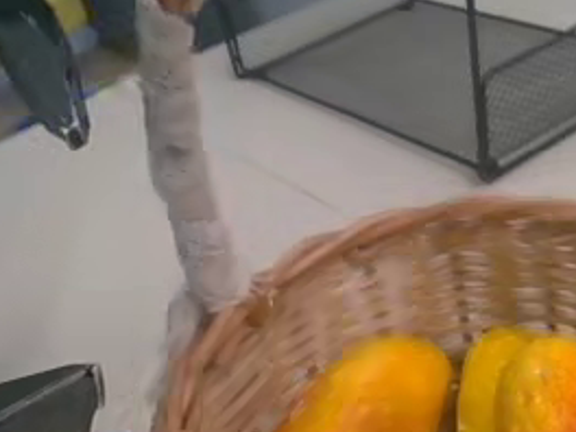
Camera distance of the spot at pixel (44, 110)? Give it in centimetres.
Around 23.9 centimetres
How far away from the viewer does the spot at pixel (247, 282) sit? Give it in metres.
Around 0.265 metres
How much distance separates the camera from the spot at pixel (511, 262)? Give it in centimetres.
Around 29.3 centimetres
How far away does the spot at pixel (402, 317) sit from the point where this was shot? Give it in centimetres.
Around 29.9 centimetres
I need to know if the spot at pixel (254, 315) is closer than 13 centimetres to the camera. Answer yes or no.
No
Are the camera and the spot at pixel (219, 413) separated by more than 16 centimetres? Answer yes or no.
Yes
